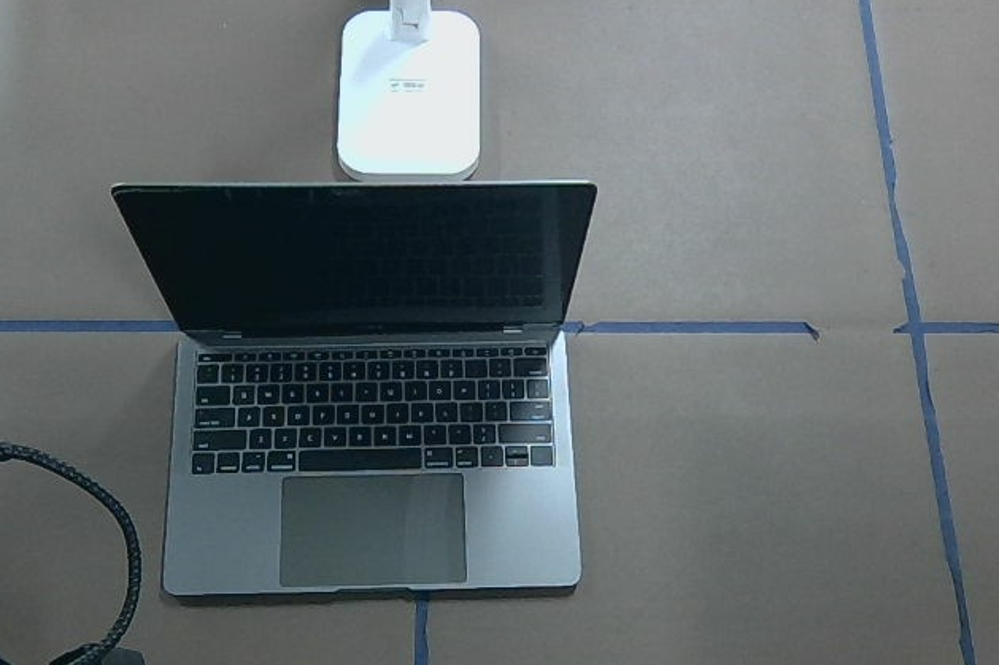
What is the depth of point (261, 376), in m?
0.866
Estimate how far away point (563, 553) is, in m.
0.821
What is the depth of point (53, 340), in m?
0.890
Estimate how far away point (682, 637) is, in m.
0.813
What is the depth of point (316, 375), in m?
0.872
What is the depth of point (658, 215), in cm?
93.7
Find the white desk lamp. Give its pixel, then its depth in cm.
(408, 73), 96.1 cm
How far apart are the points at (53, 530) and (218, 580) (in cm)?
13.4
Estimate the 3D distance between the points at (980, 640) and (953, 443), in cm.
15.3
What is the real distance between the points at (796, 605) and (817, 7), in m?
0.568
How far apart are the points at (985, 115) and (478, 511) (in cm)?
58.2
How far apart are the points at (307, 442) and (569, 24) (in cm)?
46.7
